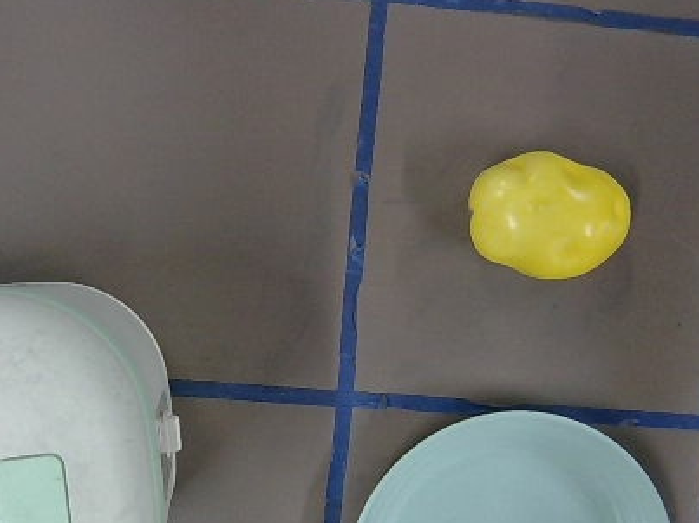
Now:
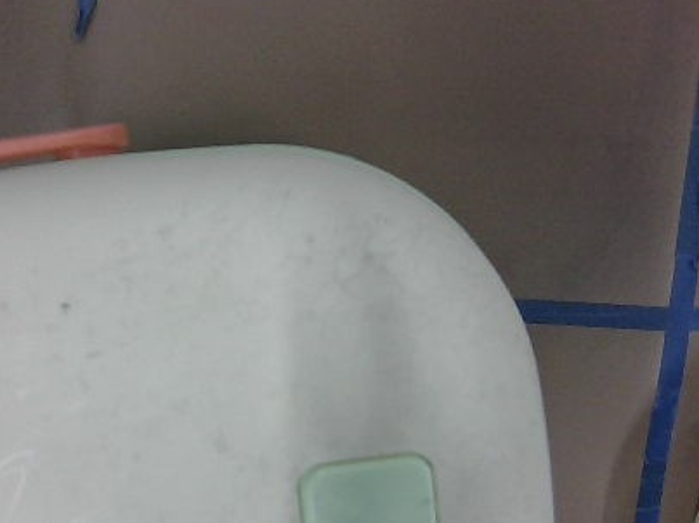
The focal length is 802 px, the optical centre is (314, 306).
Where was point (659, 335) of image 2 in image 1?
[332, 409]
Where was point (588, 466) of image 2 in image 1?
[287, 503]
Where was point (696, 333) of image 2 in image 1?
[357, 408]
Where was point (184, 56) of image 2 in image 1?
[2, 213]
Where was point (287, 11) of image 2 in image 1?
[74, 187]
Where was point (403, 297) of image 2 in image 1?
[48, 371]
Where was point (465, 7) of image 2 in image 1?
[194, 189]
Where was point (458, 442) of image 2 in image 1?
[78, 448]
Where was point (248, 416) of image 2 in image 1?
out of view
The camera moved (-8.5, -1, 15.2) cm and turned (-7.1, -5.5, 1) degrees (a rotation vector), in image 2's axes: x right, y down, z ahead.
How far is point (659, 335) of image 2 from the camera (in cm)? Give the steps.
In image 1: (332, 409)
Lens distortion: small
Corrected for the turn = (332, 409) rotated by (7.1, 5.5, -1) degrees = (410, 308)
Disparity in x = 410 - 659 = -249 px
Pixels from centre = 410 - 314 = 96 px
Depth = (focal length · move right - pixels from centre · move ahead) / disparity = (802 · (-8.5) - 96 · 15.2) / (-249) = (-6817 - 1459.2) / (-249) = -8276.2 / (-249) = 33.2 cm
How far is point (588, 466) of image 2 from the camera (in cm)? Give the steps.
In image 1: (287, 503)
Lens distortion: small
Corrected for the turn = (287, 503) rotated by (7.1, 5.5, -1) degrees = (366, 400)
Disparity in x = 366 - 588 = -222 px
Pixels from centre = 366 - 314 = 52 px
Depth = (focal length · move right - pixels from centre · move ahead) / disparity = (802 · (-8.5) - 52 · 15.2) / (-222) = (-6817 - 790.4) / (-222) = -7607.4 / (-222) = 34.3 cm
